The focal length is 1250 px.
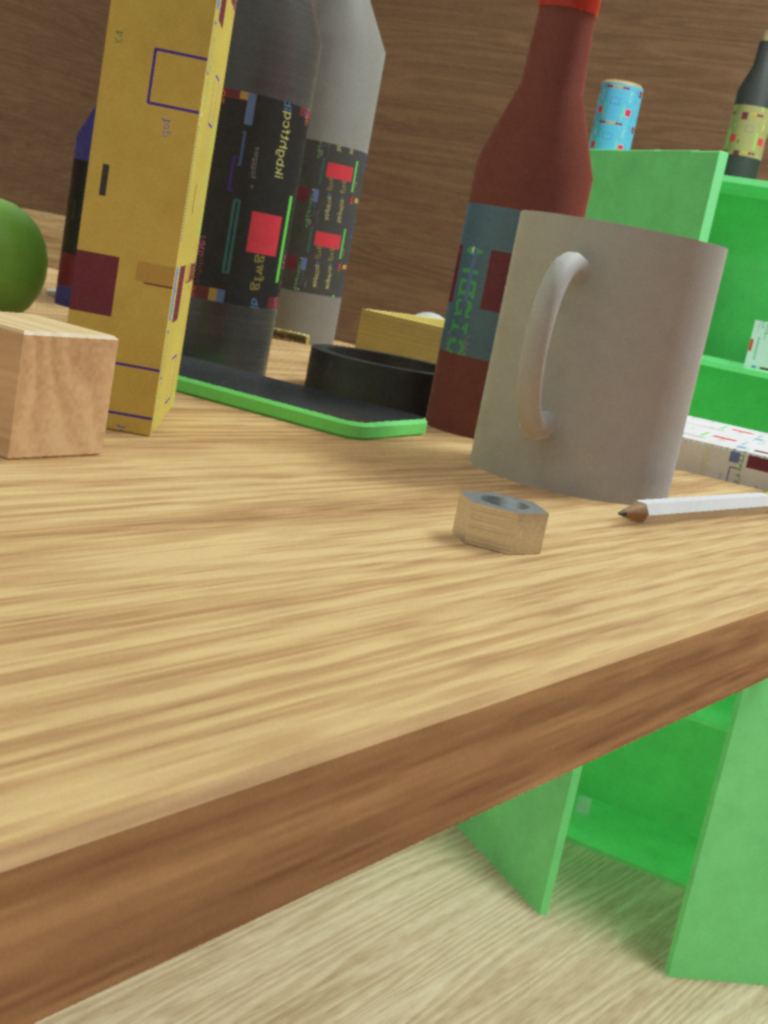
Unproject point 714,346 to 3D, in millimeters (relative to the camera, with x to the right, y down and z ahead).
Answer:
(556, -279, 2100)

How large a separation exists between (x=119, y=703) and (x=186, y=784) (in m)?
0.031

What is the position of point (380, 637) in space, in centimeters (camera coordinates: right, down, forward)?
(-0.1, 2.8, 28.0)

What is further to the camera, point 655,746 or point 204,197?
point 655,746

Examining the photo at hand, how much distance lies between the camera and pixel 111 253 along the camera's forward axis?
45.1 centimetres

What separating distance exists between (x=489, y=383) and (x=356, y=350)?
0.696 ft

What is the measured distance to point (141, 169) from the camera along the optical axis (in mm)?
445

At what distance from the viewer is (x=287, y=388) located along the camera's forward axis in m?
0.624

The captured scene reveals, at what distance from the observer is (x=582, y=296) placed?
19.89 inches

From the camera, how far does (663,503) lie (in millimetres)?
491

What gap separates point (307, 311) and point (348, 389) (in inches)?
12.86

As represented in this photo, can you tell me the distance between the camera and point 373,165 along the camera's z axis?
3.997 meters

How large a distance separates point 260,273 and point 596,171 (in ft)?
4.233

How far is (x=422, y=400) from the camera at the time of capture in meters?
0.676

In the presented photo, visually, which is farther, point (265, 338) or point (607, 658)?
point (265, 338)

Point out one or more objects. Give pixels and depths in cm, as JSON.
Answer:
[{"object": "nut", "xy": [500, 523], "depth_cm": 38.6}]

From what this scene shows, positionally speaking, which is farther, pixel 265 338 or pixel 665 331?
pixel 265 338

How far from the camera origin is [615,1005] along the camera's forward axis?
1.641 meters
